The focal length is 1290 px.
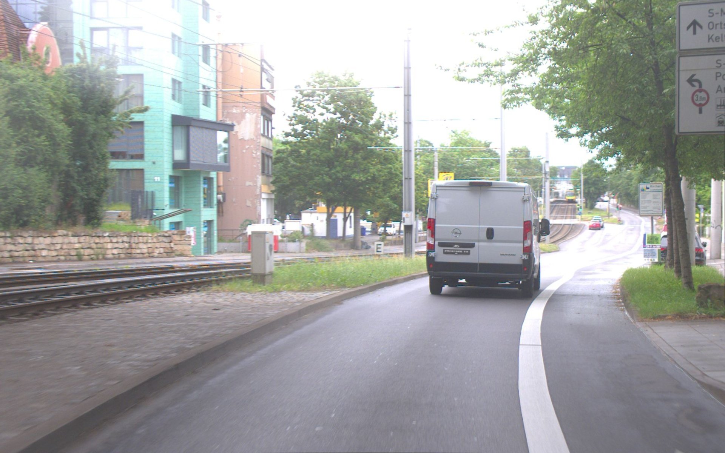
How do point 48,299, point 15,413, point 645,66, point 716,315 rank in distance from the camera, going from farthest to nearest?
point 645,66 → point 48,299 → point 716,315 → point 15,413

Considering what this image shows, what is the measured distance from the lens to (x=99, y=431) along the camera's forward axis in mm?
8547

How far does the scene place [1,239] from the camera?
49.3m

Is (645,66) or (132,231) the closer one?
(645,66)

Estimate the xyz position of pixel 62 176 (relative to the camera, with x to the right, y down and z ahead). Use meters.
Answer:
(-12.82, -1.95, 55.77)

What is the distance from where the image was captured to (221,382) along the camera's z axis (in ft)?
36.6

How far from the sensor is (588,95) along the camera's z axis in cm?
2915

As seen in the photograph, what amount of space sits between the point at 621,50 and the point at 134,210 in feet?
165

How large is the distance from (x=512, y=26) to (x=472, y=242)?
5.00 meters

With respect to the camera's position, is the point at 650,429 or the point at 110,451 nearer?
the point at 110,451

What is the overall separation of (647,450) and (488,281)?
52.3ft

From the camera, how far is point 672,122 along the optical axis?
23.9 metres

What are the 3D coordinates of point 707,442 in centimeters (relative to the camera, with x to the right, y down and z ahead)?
(229, 145, 854)

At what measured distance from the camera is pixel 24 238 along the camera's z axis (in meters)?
51.3

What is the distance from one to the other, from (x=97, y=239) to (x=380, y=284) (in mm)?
34090

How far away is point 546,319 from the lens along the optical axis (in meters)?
19.0

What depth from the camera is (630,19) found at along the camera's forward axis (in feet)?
78.9

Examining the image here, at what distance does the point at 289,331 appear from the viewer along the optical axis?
52.4 feet

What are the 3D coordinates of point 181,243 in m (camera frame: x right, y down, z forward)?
(-9.36, 1.13, 67.84)

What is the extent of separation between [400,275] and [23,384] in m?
19.4

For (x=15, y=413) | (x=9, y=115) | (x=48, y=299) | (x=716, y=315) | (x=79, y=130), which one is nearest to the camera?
(x=15, y=413)

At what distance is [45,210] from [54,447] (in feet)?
157

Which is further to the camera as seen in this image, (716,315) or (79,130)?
(79,130)
